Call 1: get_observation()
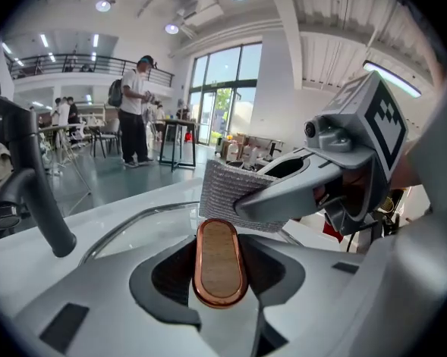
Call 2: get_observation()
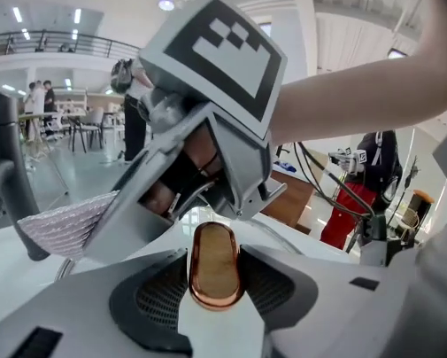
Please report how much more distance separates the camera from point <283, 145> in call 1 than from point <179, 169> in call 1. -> Roughly 1.12 m
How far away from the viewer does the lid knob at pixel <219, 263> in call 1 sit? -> Roughly 0.08 m
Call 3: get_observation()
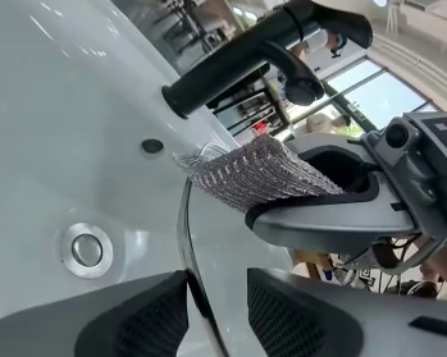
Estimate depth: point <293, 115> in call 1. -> Roughly 2.56 m
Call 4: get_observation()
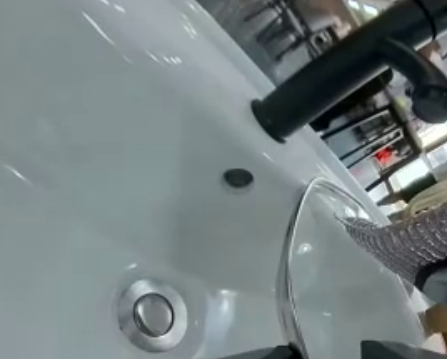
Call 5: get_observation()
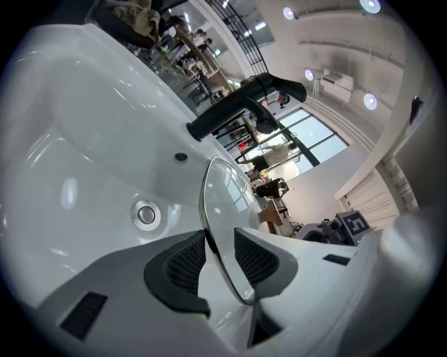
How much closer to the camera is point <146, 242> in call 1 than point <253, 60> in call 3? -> 0.03 m
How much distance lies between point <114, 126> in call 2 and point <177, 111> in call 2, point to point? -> Roughly 3.14 m
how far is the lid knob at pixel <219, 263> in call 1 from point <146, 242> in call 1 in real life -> Roughly 0.12 m
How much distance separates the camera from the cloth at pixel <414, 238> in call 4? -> Roughly 0.10 m
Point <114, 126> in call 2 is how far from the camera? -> Roughly 2.12 m
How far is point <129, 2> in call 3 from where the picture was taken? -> Roughly 1.67 m
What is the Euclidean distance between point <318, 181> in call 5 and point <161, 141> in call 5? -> Roughly 3.98 m
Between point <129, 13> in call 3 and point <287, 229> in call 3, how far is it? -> Roughly 2.55 m
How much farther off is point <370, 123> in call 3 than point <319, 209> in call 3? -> Roughly 3.48 m
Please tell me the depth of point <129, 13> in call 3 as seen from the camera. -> Roughly 1.56 m
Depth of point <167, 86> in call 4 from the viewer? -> Roughly 0.16 m
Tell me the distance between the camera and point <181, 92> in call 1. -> Roughly 4.16 m
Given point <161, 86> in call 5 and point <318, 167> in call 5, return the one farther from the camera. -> Point <318, 167> in call 5
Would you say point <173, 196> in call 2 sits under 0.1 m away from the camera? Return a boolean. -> True
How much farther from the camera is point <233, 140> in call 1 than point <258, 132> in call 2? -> 3.15 m
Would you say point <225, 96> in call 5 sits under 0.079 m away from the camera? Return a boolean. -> False
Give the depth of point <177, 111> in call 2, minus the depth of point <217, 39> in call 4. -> -0.15 m
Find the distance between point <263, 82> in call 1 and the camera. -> Roughly 2.65 m
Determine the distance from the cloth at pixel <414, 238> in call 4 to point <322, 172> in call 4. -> Roughly 0.17 m
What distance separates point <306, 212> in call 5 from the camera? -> Roughly 2.49 m
